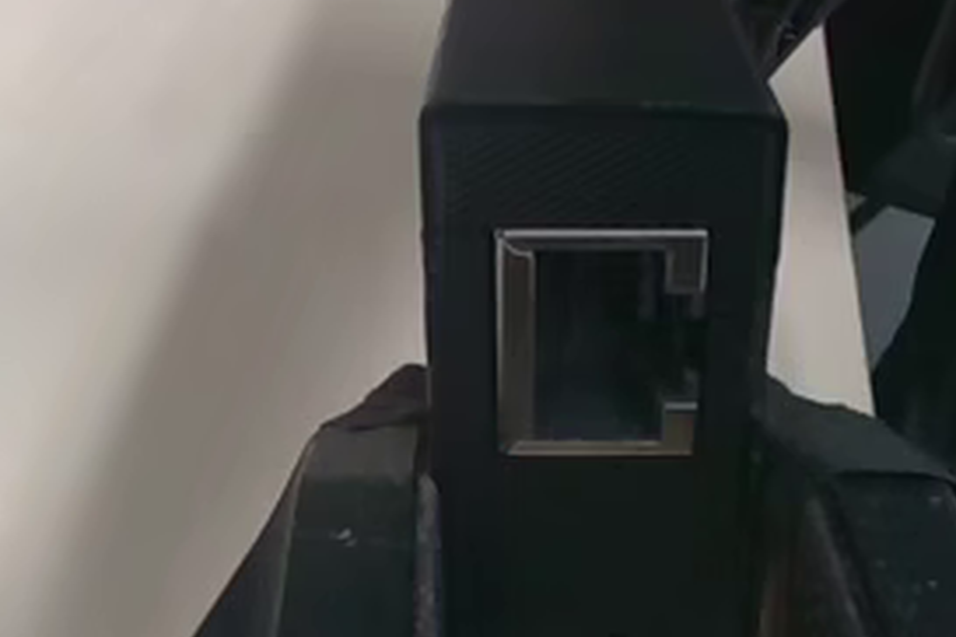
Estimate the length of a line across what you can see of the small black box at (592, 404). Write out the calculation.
Real span ≈ 1.8 cm
Edge pixels: (435, 404), (751, 404)
Span in pixels = 751 - 435 = 316 px
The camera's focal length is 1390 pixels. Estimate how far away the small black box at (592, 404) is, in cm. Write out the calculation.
Depth = focal length * real span / span in pixels = 1390 * 1.8 / 316 = 7.9 cm
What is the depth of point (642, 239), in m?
0.08
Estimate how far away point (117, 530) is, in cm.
21.5
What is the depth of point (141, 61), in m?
0.31
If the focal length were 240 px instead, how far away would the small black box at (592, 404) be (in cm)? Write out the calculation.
Depth = focal length * real span / span in pixels = 240 * 1.8 / 316 = 1.4 cm
